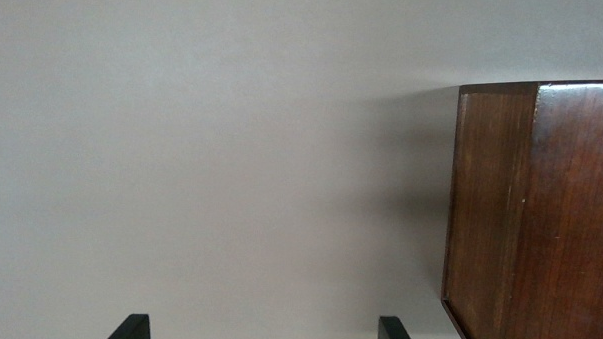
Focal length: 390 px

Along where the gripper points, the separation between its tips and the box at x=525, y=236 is 225 mm.
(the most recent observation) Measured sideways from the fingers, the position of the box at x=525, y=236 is 250 mm right.
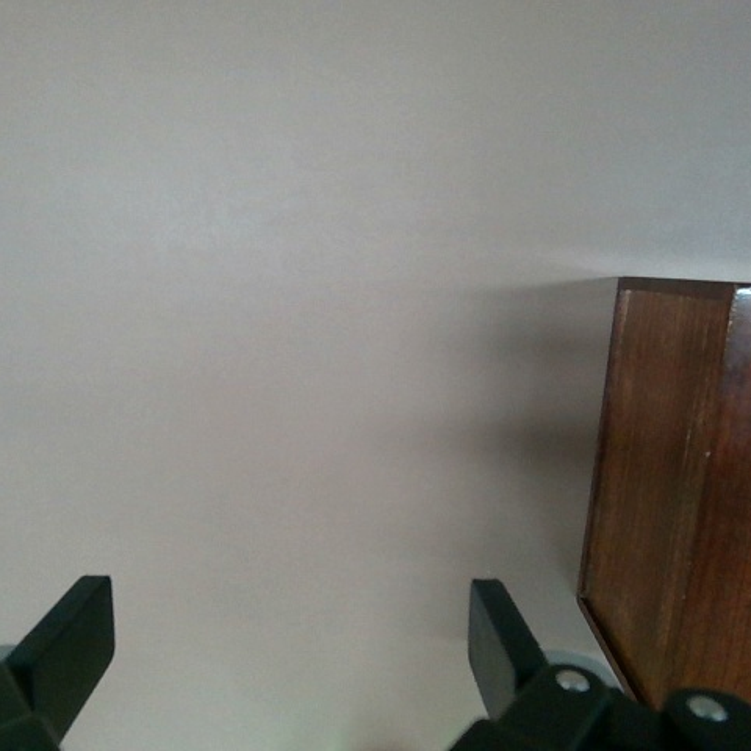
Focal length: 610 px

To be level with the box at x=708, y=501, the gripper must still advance 243 mm.
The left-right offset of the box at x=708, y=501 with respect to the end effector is 268 mm right.
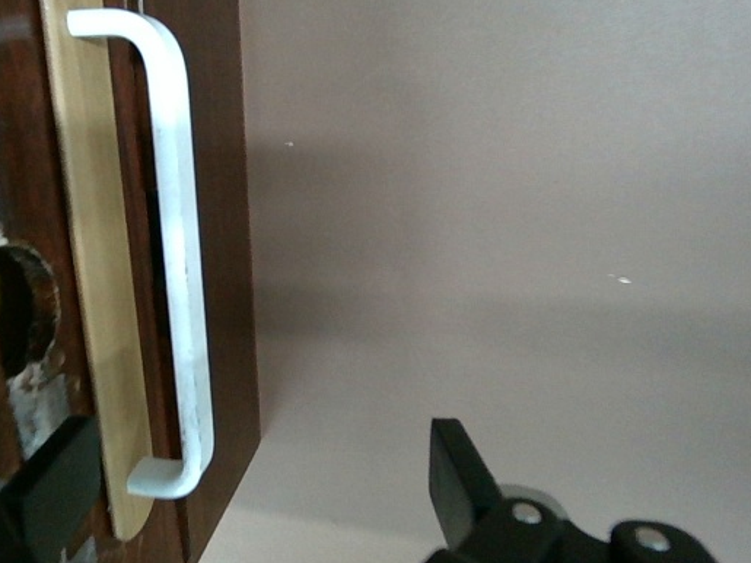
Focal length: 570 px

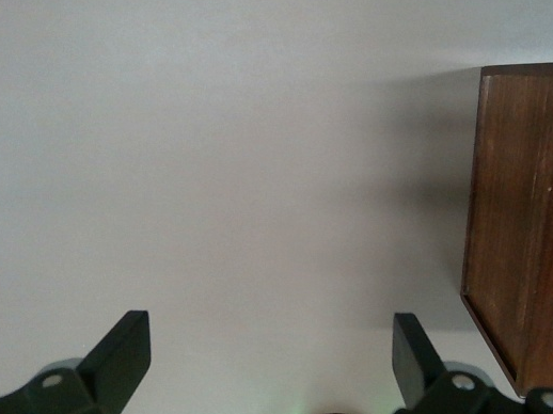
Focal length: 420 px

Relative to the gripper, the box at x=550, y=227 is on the right.
